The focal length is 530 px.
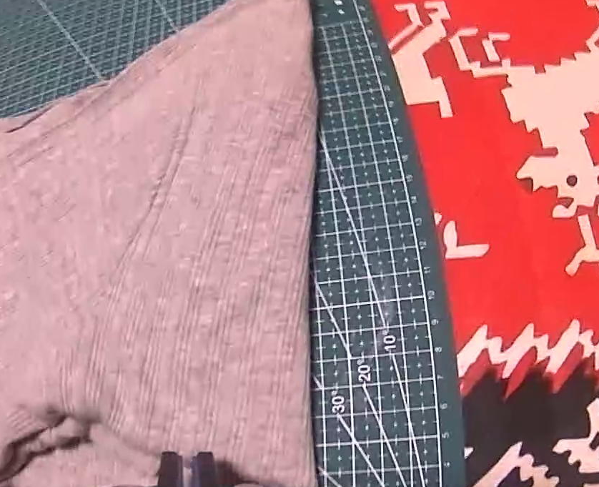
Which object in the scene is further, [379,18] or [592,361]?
[379,18]

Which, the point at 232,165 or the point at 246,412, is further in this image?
the point at 232,165

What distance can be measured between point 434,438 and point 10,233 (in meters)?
0.205

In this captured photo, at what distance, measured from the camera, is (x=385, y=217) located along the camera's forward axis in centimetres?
21.1

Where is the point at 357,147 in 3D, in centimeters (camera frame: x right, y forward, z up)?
(2.6, 22.8, 4.2)

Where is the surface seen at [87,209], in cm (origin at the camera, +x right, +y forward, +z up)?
(-9.2, 22.1, 1.7)

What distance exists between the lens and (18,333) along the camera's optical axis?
0.199m

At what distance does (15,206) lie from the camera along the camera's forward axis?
231 millimetres

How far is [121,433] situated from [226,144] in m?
0.120

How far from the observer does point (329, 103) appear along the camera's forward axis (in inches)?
9.51

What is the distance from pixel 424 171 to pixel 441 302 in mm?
58

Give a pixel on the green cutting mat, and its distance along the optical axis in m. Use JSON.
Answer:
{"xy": [379, 267], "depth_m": 0.202}

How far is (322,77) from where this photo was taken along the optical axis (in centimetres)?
25.0

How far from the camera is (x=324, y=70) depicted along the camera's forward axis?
0.251 meters

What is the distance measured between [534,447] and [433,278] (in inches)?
2.84

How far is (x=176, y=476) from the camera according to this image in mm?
100

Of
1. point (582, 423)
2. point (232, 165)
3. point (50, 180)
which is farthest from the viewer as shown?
point (50, 180)

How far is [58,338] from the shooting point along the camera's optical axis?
192 millimetres
